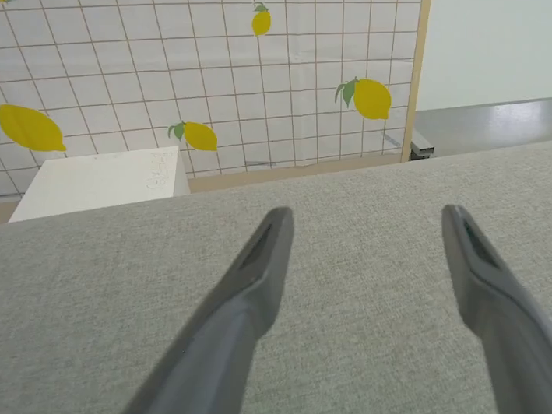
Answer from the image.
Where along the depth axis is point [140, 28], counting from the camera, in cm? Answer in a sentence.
Its depth is about 62.1 cm.

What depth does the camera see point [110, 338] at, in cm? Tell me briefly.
16.5 cm, roughly.

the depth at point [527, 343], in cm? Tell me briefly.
Roughly 6.2 cm.

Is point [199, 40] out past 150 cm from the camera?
no

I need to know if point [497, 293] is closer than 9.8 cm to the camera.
yes

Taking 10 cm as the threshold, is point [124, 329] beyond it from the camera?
yes

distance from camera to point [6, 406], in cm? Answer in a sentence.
I'd estimate 14.7 cm.

